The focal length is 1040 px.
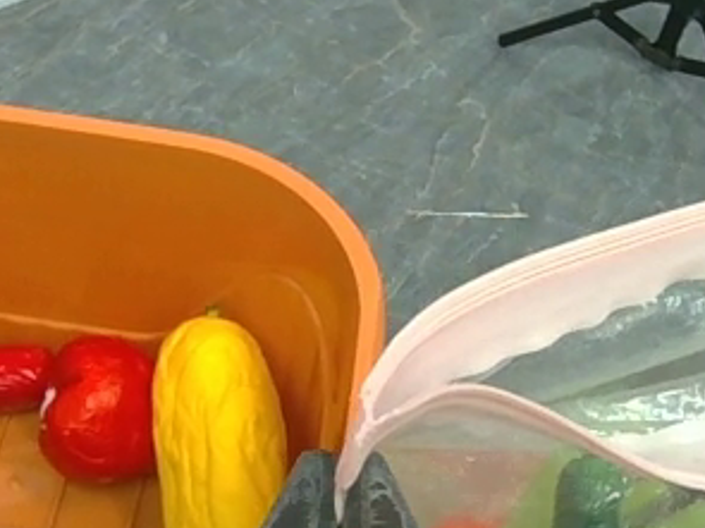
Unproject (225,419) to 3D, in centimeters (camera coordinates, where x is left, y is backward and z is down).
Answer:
(4.6, -37.5, 5.7)

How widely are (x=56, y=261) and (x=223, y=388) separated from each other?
90 millimetres

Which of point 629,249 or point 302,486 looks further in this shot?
point 629,249

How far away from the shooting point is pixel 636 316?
0.15 metres

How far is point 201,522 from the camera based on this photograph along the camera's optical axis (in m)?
0.36

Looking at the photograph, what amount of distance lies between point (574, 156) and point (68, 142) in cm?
35.7

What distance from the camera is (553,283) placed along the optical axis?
0.15 m

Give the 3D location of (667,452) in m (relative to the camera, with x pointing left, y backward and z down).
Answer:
(-0.047, -0.154, 0.029)

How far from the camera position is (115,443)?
39.3 centimetres

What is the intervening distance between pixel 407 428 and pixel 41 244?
0.979 ft

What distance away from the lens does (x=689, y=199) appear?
0.62 meters

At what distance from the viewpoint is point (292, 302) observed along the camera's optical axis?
38.4 cm

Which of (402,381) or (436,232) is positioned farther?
(436,232)

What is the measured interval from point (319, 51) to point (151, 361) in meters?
0.32

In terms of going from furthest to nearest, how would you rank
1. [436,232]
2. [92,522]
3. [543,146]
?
1. [543,146]
2. [436,232]
3. [92,522]

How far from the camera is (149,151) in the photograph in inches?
14.37

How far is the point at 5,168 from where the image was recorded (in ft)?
1.24

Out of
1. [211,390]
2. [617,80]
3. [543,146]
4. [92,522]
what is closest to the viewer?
[211,390]

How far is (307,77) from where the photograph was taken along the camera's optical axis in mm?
657

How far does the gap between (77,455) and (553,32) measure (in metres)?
0.44

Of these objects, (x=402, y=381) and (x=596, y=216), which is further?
(x=596, y=216)

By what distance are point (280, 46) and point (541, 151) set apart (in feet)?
0.59

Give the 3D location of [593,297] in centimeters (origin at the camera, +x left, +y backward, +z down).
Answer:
(-3.5, -15.1, 0.5)
